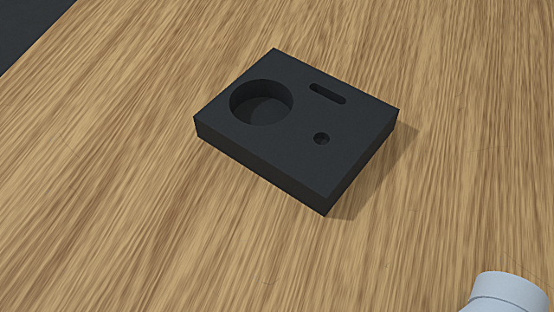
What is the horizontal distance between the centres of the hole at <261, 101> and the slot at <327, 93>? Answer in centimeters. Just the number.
4
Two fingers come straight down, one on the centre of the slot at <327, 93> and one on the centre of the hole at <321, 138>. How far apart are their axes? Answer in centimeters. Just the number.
4
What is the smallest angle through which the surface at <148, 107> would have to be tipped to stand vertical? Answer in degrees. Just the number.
90
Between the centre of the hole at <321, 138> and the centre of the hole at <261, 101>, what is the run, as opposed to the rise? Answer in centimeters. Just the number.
5
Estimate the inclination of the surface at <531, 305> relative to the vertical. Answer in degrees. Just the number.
71
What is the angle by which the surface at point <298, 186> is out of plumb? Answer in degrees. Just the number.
1
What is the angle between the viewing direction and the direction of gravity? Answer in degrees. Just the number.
37
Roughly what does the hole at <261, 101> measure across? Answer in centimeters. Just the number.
4
